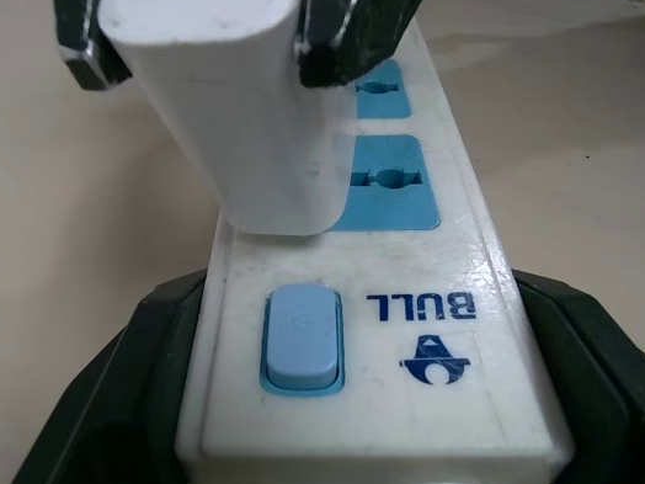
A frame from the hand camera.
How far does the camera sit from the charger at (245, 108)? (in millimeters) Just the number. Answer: 58
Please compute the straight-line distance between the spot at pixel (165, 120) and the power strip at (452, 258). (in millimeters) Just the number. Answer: 55
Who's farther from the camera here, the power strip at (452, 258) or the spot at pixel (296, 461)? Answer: power strip at (452, 258)
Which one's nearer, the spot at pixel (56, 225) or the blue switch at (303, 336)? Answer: blue switch at (303, 336)
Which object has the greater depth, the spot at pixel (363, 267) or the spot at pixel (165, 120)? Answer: spot at pixel (363, 267)
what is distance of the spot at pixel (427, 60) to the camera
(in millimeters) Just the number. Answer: 141
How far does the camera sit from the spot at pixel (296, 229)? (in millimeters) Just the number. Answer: 82
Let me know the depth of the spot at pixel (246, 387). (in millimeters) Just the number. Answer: 71
